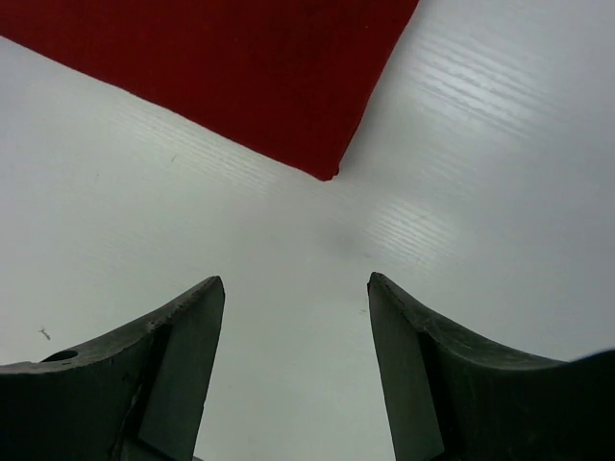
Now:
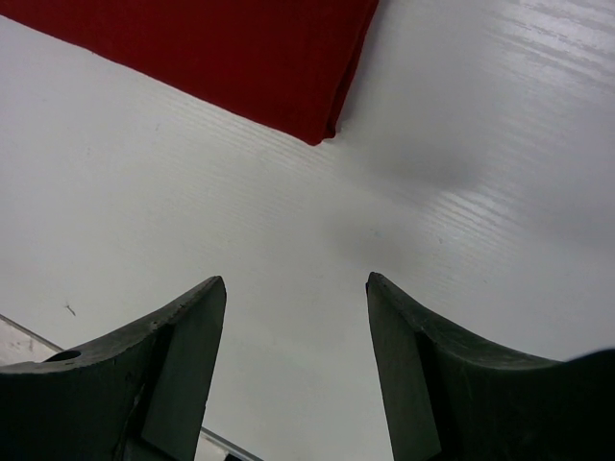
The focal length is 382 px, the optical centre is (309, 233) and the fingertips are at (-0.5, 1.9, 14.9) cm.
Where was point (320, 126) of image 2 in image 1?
[334, 165]
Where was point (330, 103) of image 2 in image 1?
[342, 149]
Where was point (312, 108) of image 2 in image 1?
[326, 151]
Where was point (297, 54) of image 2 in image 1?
[316, 109]
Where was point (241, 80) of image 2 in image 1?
[266, 125]
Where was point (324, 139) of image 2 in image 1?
[334, 175]
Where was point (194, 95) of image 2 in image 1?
[216, 132]
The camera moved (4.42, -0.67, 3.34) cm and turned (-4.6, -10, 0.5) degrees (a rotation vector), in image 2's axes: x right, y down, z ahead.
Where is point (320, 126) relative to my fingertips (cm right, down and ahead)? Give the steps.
Same point in image 1: (334, 165)
Lens distortion: small
Corrected for the turn = (334, 165) rotated by (4.6, 10, -0.5) degrees = (403, 130)
Disparity in x = 403 - 320 = 83 px
Pixels from centre = 403 - 309 = 94 px
Depth = (focal length × move right - pixels from centre × move ahead) / disparity = (382 × 4.42 - 94 × 3.34) / 83 = (1688.44 - 313.96) / 83 = 1374.48 / 83 = 16.6 cm
Right of the camera = (x - centre x) × depth / focal length = (320 - 309) × 16.6 / 382 = 0.5 cm
Down from the camera = (y - centre y) × depth / focal length = (126 - 233) × 16.6 / 382 = -4.6 cm
From the fingertips = (right, down, depth) - fingertips = (0.5, -4.6, 16.6) - (-0.5, 1.9, 14.9) = (1.0, -6.5, 1.7) cm
Is that point where the fingertips would close? no
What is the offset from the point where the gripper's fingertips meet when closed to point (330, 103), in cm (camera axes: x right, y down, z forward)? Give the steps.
Same point in image 1: (342, 149)
Lens distortion: small
Corrected for the turn = (342, 149) rotated by (4.6, 10, -0.5) degrees = (412, 112)
Disparity in x = 412 - 330 = 82 px
Pixels from centre = 412 - 309 = 103 px
Depth = (focal length × move right - pixels from centre × move ahead) / disparity = (382 × 4.42 - 103 × 3.34) / 82 = (1688.44 - 344.02) / 82 = 1344.42 / 82 = 16.4 cm
Right of the camera = (x - centre x) × depth / focal length = (330 - 309) × 16.4 / 382 = 0.9 cm
Down from the camera = (y - centre y) × depth / focal length = (103 - 233) × 16.4 / 382 = -5.6 cm
From the fingertips = (right, down, depth) - fingertips = (0.9, -5.6, 16.4) - (-0.5, 1.9, 14.9) = (1.4, -7.5, 1.5) cm
Is that point where the fingertips would close? no
